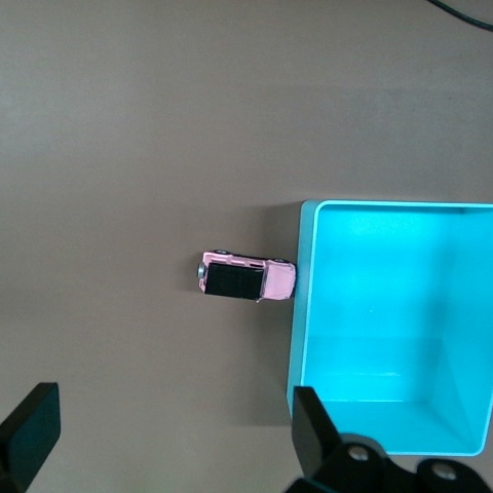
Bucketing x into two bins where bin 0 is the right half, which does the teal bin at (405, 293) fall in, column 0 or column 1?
Column 0.

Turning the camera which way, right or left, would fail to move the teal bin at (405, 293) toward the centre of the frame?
Left.

